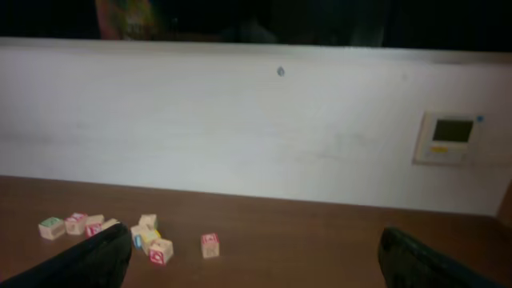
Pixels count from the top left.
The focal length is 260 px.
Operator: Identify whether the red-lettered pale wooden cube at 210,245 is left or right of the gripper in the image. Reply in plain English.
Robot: With respect to the fingers, the red-lettered pale wooden cube at 210,245 is located on the left.
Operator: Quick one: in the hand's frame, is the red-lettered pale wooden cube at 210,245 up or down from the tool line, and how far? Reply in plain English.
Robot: For the arm to point straight at the red-lettered pale wooden cube at 210,245, its up/down shift in gripper coordinates is 30.3 centimetres down.
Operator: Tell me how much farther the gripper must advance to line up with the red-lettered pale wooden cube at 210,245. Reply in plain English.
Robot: Depth-wise, along the approach, the red-lettered pale wooden cube at 210,245 lies in front of the fingers by 28.8 centimetres.
